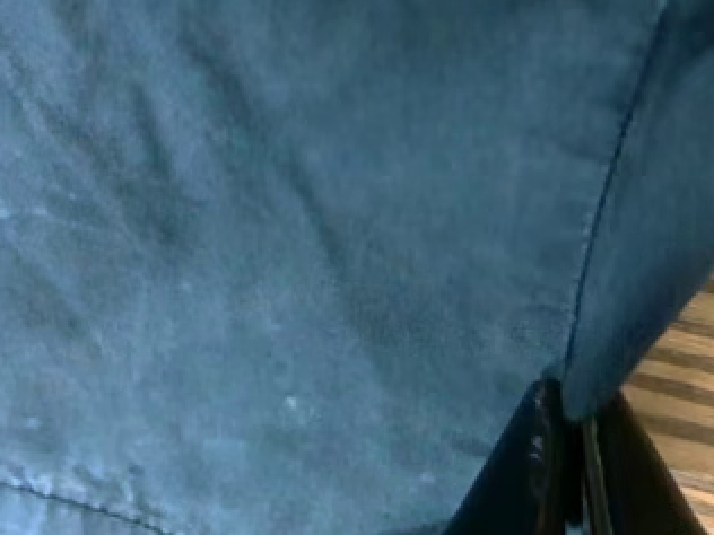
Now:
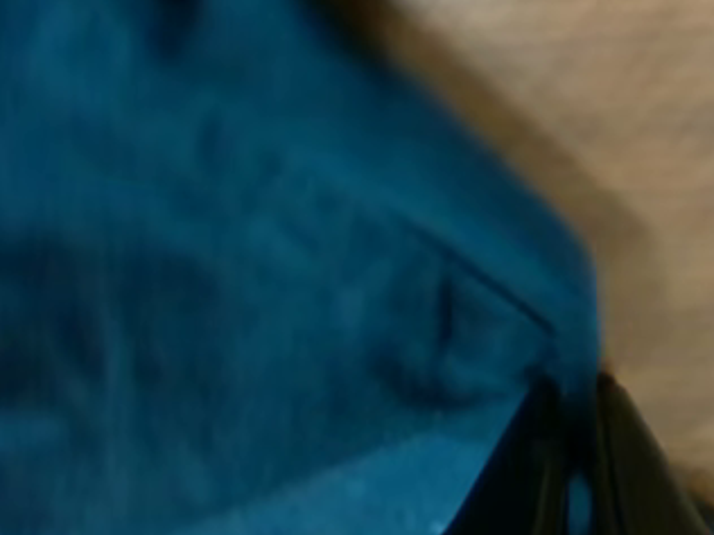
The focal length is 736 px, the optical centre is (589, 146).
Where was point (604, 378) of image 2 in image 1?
on the gripper
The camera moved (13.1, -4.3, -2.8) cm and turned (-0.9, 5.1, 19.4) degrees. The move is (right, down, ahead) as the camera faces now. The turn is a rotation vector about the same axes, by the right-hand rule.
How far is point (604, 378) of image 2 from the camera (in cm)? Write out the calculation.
Match in image 1: it moves with the camera, so can't triangulate
Estimated depth ~ 9.1 cm
